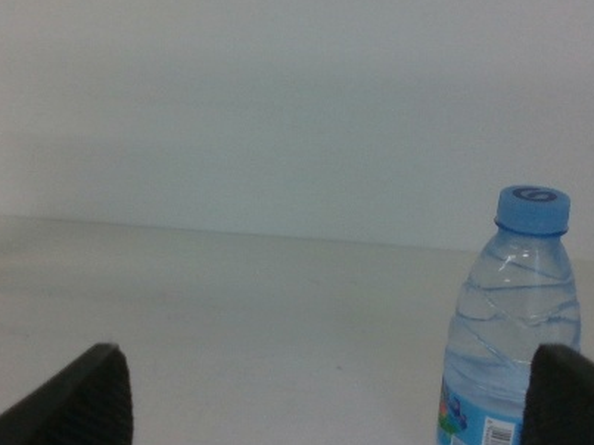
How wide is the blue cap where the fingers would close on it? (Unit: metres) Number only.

0.030

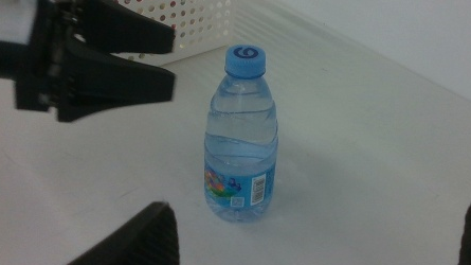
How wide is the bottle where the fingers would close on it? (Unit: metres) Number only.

0.058

